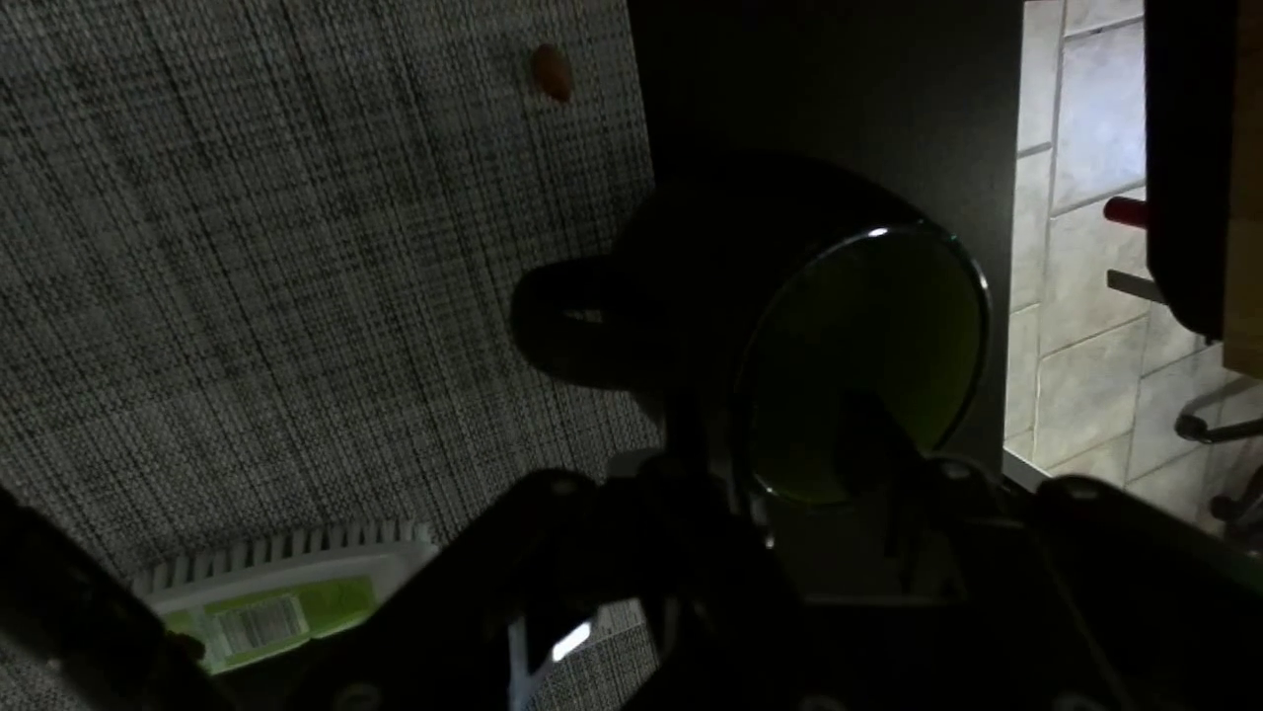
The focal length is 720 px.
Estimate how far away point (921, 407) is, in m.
0.214
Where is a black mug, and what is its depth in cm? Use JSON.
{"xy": [782, 294], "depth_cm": 18.0}
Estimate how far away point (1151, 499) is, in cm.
185.6
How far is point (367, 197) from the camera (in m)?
0.237
